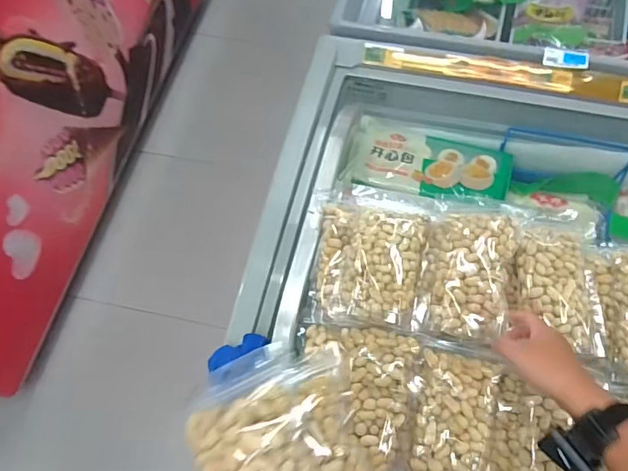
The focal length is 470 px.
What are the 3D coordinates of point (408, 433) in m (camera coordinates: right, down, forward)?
(0.137, 0.284, 0.651)

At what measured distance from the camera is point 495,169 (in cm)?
91.8

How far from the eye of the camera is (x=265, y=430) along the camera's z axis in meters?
0.407

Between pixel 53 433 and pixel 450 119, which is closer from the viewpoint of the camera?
pixel 450 119

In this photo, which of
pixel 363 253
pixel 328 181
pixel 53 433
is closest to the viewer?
pixel 363 253

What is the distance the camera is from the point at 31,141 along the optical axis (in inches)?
55.17

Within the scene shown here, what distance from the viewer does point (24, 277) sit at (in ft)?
4.782

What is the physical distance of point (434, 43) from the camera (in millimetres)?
899

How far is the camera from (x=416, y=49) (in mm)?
912

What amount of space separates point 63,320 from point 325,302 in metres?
1.241

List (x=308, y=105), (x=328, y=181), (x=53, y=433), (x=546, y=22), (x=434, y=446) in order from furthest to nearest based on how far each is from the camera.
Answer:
(x=53, y=433) → (x=546, y=22) → (x=308, y=105) → (x=328, y=181) → (x=434, y=446)

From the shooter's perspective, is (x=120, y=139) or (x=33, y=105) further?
(x=120, y=139)

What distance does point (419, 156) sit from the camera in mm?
956

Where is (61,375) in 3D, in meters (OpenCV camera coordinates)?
(-0.816, 0.464, 1.640)

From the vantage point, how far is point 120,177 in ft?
5.745

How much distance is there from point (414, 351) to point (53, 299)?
1.311 m

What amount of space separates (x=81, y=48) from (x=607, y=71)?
1.414 metres

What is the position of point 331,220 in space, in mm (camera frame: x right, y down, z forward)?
(34, -23, 771)

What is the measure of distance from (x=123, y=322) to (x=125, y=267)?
0.197 meters

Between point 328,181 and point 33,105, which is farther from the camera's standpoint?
point 33,105

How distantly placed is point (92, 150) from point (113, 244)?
1.066ft

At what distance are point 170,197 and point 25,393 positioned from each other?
0.784 metres

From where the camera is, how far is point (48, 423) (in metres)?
1.632
